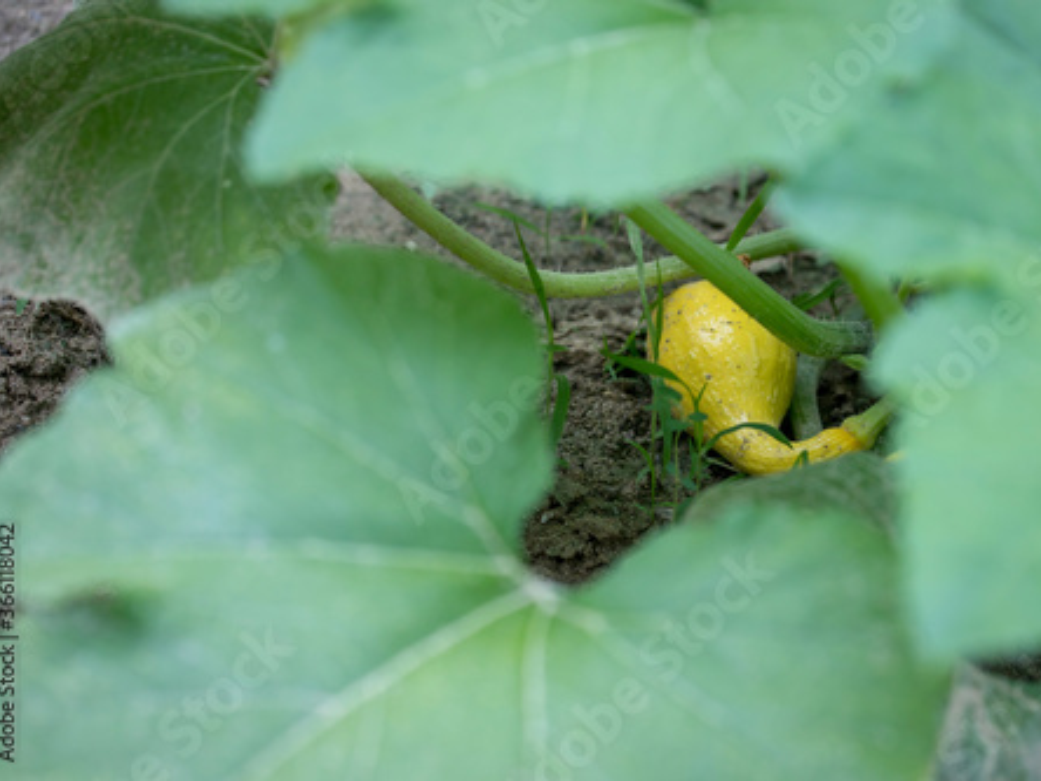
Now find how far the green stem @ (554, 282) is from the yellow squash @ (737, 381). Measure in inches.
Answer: 4.8 in
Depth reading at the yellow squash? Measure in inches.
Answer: 39.2 in
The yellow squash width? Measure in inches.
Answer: 2.8 in
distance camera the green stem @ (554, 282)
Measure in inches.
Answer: 38.9 in
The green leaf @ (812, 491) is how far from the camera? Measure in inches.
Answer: 29.5 in
